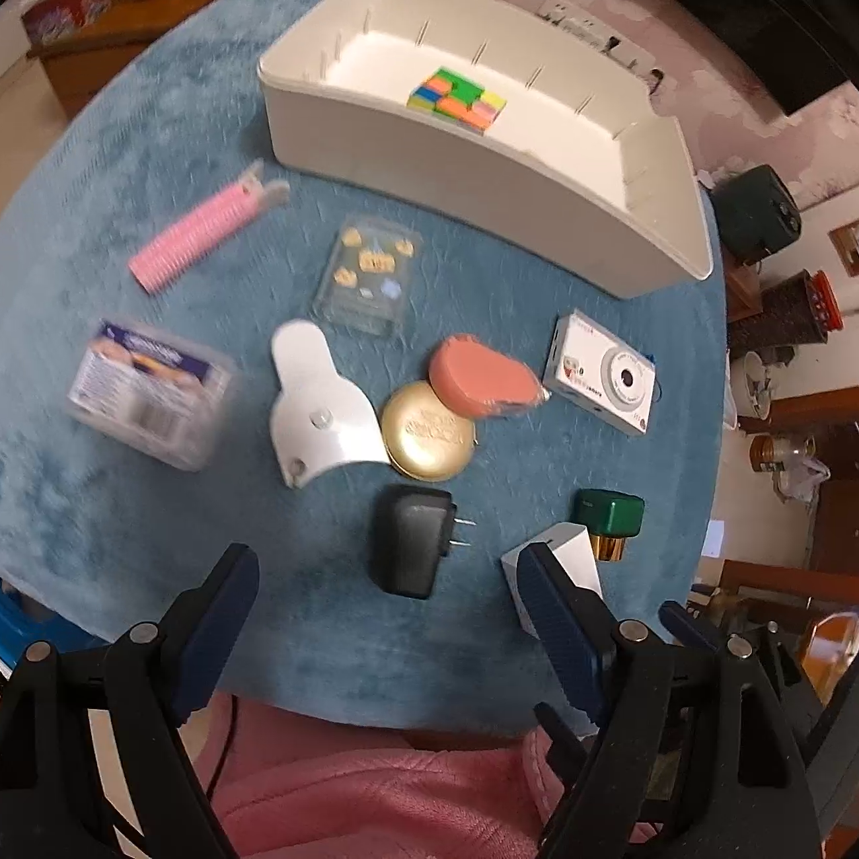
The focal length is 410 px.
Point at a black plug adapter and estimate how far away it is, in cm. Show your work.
Position in the image: (413, 539)
Opposite edges: (411, 597), (428, 488)
Apparent size = sqrt((428 - 411)^2 + (597 - 488)^2) = 110 px
Physical size ≈ 5.8 cm
Distance from the camera = focal length * physical size / apparent size = 410 * 5.8 / 110 = 21.6 cm
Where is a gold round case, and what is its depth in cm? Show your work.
Position in the image: (427, 430)
Opposite edges: (386, 403), (463, 469)
Apparent size = sqrt((463 - 386)^2 + (469 - 403)^2) = 101 px
Physical size ≈ 5.5 cm
Distance from the camera = focal length * physical size / apparent size = 410 * 5.5 / 101 = 22.3 cm
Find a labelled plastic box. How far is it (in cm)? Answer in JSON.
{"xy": [151, 392], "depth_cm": 16.8}
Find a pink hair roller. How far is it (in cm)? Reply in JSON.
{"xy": [194, 235], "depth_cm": 18.8}
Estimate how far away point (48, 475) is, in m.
0.18
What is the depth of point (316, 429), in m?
0.20
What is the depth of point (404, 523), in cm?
20.2
